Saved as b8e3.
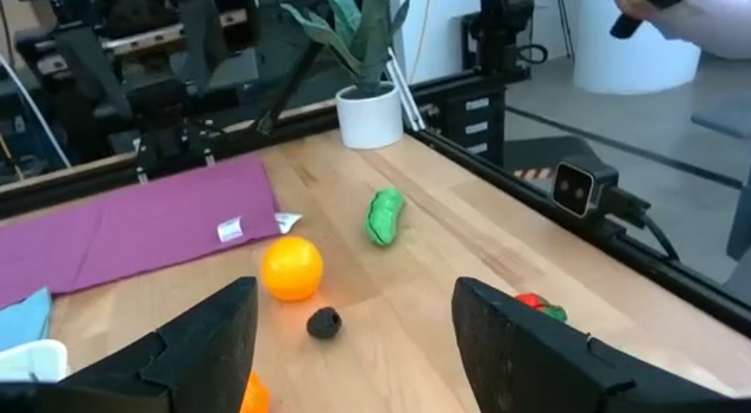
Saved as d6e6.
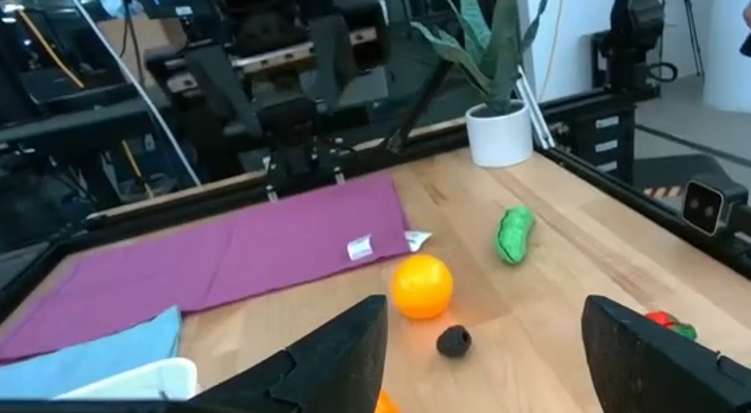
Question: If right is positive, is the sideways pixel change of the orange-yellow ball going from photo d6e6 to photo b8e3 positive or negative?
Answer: negative

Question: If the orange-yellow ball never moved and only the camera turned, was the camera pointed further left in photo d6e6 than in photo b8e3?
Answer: yes

